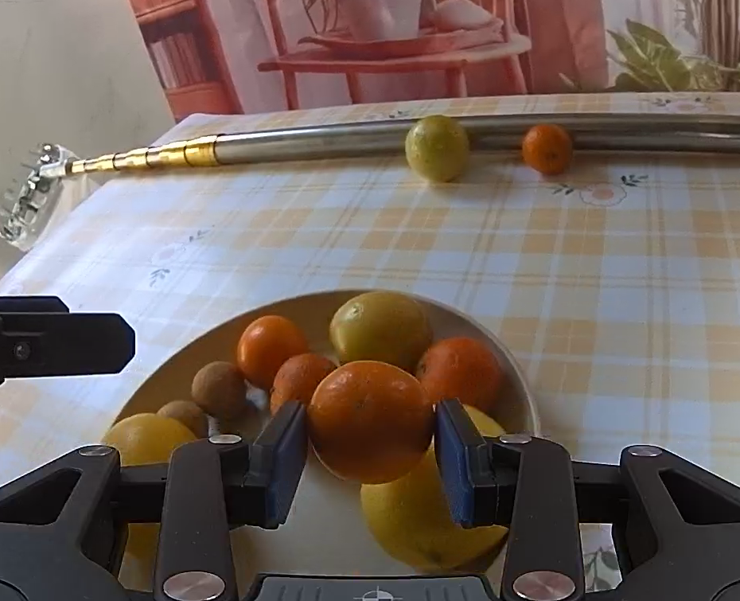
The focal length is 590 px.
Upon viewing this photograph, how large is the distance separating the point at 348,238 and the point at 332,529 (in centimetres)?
22.0

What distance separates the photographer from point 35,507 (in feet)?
0.238

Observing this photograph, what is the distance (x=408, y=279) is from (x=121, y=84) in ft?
4.009

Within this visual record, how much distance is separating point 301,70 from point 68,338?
901 millimetres

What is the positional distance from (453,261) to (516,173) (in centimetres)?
10.5

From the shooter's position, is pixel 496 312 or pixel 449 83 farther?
pixel 449 83

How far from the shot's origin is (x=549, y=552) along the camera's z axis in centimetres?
6.4

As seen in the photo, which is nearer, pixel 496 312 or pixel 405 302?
pixel 405 302

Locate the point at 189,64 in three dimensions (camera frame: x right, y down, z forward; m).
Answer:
(-0.341, -0.443, 1.028)

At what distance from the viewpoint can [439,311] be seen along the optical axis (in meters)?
0.280

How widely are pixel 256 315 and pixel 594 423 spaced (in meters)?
0.178

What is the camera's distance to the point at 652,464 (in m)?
0.087

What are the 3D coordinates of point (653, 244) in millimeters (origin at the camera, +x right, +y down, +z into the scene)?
(164, -31, 317)

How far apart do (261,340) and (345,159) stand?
0.255 meters

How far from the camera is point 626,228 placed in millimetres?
336

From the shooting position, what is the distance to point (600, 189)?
1.228 feet

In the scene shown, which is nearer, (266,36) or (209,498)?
(209,498)

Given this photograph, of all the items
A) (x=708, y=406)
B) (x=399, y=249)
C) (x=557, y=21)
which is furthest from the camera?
(x=557, y=21)

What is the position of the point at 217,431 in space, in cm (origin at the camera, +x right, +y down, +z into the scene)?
(-7.3, 6.3, 27.6)

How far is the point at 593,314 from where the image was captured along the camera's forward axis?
11.42 inches

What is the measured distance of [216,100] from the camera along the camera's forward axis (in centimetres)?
106.7

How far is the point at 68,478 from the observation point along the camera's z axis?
80 millimetres

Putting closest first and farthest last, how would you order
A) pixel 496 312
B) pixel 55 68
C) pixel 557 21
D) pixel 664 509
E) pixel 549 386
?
pixel 664 509, pixel 549 386, pixel 496 312, pixel 557 21, pixel 55 68
